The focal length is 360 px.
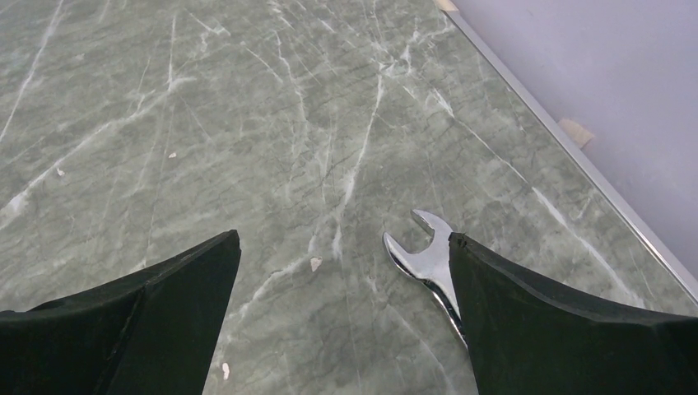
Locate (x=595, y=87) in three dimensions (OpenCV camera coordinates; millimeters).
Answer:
(181, -82, 266)

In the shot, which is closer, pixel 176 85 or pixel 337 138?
pixel 337 138

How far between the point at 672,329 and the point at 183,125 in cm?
29.2

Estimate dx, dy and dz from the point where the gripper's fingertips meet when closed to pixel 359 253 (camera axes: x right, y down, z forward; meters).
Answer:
(0.008, 0.017, 0.072)

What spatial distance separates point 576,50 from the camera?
271 millimetres

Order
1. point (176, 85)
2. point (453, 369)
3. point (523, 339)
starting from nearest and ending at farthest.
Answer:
1. point (523, 339)
2. point (453, 369)
3. point (176, 85)

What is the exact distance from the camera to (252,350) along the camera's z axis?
0.193 metres

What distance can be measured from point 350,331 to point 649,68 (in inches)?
9.82

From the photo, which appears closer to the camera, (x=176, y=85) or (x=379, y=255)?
(x=379, y=255)

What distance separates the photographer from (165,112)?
0.909ft

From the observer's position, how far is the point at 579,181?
0.249m

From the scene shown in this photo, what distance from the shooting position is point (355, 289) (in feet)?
0.689

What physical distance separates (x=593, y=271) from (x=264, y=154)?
0.750 feet

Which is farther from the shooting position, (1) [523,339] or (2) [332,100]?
(2) [332,100]

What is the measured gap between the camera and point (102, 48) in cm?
31.3

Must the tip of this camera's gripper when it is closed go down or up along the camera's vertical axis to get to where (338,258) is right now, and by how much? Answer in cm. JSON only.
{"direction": "down", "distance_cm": 2.0}

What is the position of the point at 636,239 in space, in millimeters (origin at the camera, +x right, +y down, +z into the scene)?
(181, 28, 227)

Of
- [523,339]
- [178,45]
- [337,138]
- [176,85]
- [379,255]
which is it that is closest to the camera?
[523,339]

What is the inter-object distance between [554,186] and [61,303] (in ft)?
0.871

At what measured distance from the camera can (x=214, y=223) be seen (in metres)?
0.230

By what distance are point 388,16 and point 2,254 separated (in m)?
0.345

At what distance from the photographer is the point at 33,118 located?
0.896 ft

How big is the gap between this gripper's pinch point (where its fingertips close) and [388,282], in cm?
7.5

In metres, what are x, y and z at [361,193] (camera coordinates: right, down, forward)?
(0.004, -0.001, 0.242)

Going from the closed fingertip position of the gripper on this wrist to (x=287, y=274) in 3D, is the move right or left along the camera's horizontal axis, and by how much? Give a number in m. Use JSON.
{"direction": "left", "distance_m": 0.035}

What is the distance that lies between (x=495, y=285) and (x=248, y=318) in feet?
0.489

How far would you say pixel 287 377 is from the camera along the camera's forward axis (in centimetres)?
18.6
